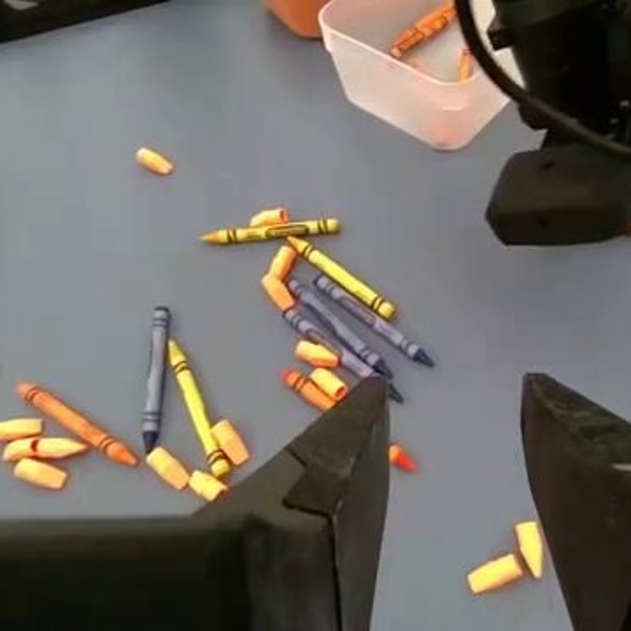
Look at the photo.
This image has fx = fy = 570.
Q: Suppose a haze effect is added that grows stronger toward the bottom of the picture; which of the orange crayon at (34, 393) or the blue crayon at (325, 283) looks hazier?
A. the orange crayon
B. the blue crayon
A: A.
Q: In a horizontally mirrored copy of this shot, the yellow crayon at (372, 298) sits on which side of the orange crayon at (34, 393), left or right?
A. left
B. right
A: A.
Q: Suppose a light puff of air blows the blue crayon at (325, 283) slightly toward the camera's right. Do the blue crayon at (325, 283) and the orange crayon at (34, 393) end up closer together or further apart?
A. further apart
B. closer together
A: A.
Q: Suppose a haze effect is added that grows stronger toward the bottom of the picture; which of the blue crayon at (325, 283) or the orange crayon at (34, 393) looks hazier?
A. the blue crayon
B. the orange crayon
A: B.
